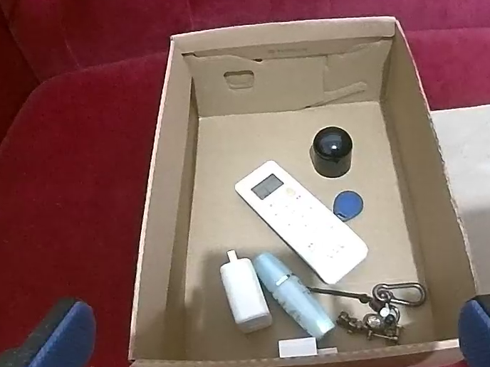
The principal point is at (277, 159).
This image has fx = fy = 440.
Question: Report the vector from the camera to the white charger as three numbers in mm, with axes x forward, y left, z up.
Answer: 322, 22, -96

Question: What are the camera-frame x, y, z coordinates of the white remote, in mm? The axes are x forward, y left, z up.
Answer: 378, -24, -41

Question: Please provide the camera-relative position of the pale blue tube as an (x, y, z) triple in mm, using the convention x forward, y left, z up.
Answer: 338, -17, -104

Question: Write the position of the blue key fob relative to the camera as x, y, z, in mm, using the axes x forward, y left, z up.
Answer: 403, -69, -29

